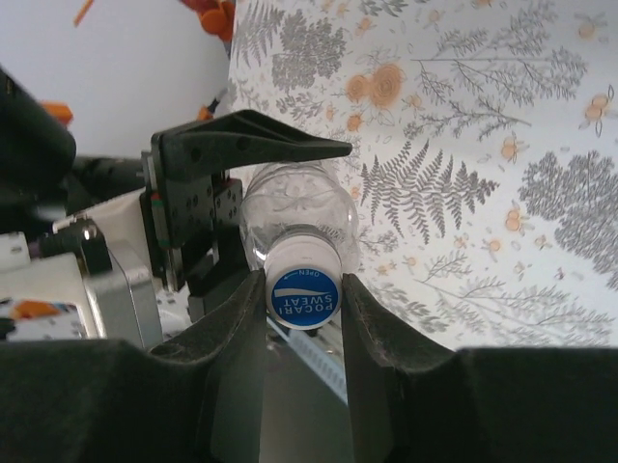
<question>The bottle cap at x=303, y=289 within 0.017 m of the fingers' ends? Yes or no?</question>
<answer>No.</answer>
